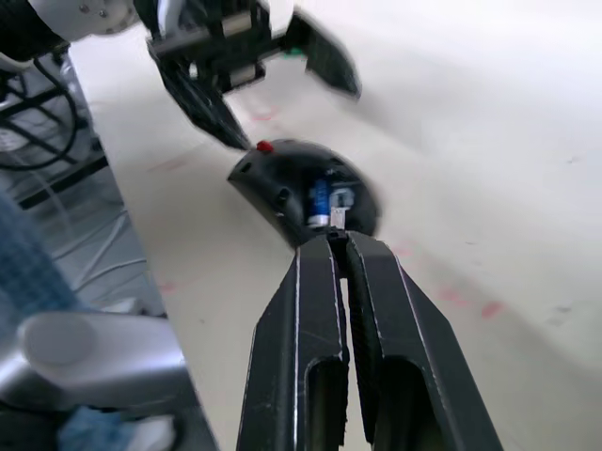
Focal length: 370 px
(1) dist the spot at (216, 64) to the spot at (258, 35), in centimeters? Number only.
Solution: 3.1
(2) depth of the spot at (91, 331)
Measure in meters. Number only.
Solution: 0.367
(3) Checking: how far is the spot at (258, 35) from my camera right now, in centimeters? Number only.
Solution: 22.5
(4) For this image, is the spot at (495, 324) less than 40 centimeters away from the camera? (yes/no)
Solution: yes
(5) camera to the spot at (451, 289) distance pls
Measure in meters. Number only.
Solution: 0.185
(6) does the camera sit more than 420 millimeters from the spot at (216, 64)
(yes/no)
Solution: no
